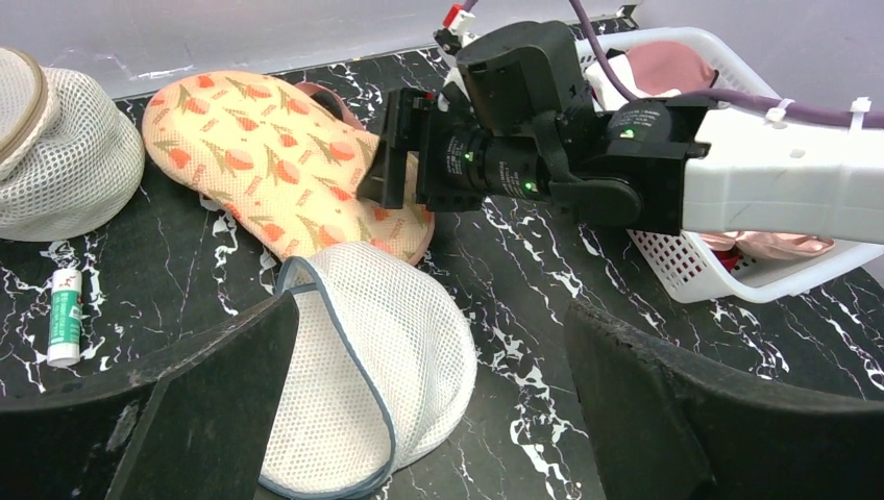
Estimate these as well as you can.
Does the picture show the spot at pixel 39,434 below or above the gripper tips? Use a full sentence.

The spot at pixel 39,434 appears below the gripper tips in the picture.

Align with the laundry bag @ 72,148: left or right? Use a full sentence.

Horizontally, the laundry bag @ 72,148 is offset from the gripper to the left.

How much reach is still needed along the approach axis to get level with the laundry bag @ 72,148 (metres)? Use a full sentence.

The forward offset of the laundry bag @ 72,148 from the gripper's fingertips along the tool axis is 0.216 metres.

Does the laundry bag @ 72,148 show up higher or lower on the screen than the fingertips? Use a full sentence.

The laundry bag @ 72,148 is higher in the image.

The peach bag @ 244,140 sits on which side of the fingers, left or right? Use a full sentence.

Relative to my fingers, the peach bag @ 244,140 is on my left.

